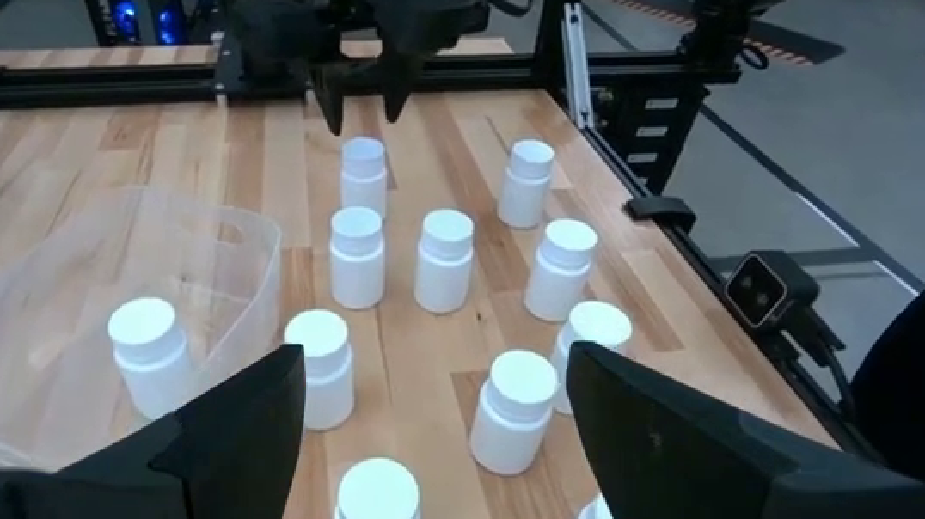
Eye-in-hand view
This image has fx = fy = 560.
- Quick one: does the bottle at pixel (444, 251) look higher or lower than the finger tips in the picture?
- higher
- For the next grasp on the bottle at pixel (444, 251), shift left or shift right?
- right
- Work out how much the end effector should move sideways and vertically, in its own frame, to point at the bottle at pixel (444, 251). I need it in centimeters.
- right by 2.5 cm, then down by 6.4 cm
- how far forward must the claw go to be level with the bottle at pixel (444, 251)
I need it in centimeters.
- 27.3 cm
